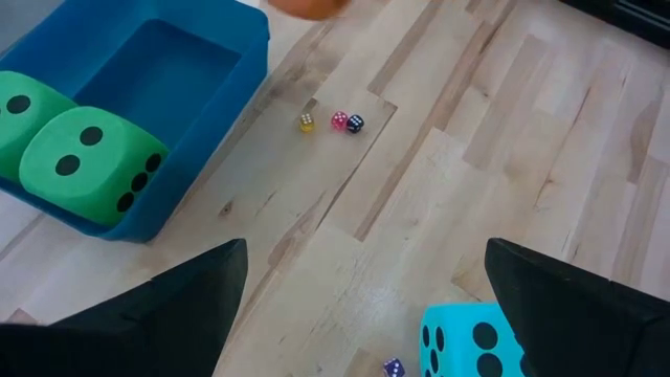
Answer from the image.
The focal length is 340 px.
Operator: With respect to the teal die located at (471, 349), does a leftward slide of the gripper in the camera image move it away from it or toward it?
[A] away from it
[B] toward it
Robot: [A]
Operator: Does moving the blue tray located at (159, 61) to the image centre require decreasing its x-coordinate?
[A] no
[B] yes
Robot: [A]
